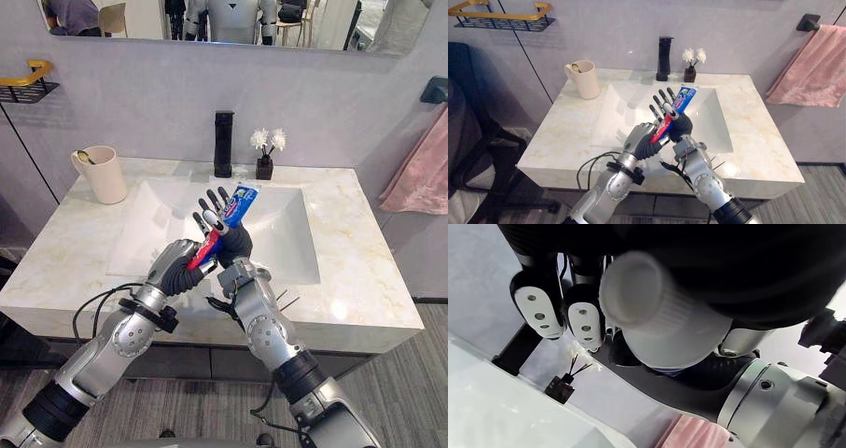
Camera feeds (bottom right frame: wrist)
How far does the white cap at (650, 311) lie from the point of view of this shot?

2.4 in.

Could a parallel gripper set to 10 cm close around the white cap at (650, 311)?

Yes.

